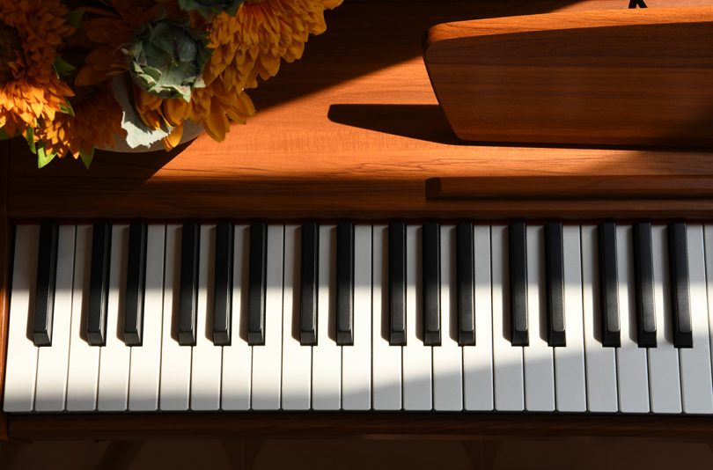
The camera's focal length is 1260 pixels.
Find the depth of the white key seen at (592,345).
It's 97.6 cm away.
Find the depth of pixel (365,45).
It's 100.6 cm away.
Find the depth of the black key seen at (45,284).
It's 98.3 cm away.
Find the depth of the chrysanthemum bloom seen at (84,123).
It's 86.6 cm away.
